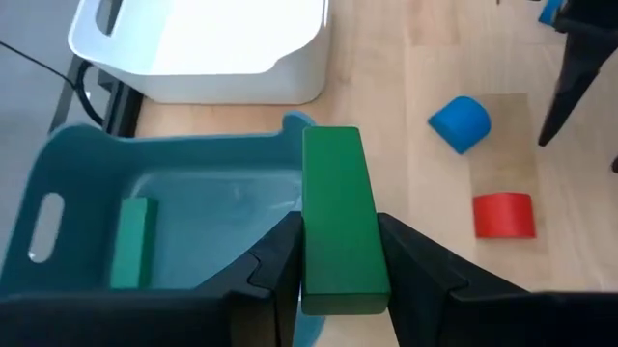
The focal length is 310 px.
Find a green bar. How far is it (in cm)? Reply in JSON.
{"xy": [346, 285], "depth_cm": 8.3}
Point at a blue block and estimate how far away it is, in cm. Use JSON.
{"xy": [460, 121], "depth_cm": 23.2}
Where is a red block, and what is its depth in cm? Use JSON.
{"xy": [503, 208], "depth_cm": 21.0}
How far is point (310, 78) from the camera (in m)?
0.245
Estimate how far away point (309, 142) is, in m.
0.125
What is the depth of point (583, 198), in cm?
22.1
